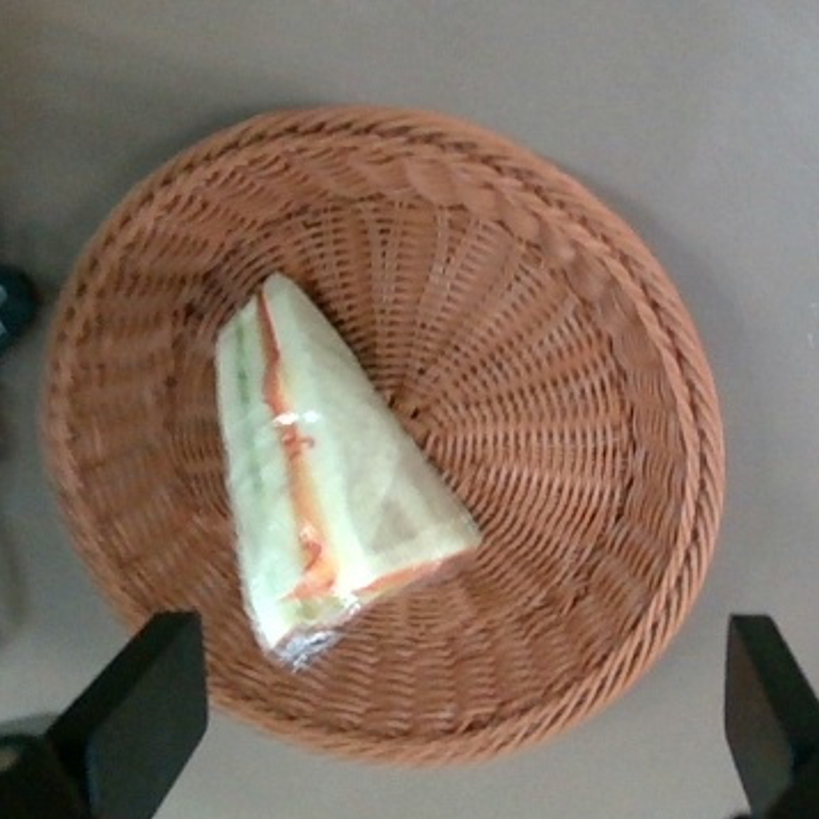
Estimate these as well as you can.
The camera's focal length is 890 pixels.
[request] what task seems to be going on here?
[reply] the gripper seems to be putting a wrapped sandwich into a wicker basket or picking it up from there.
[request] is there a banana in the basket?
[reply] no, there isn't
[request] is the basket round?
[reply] yes, it's round
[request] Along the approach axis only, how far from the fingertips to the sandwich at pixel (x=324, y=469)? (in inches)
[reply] To be level with the sandwich at pixel (x=324, y=469), the gripper must still advance 6.7 in.
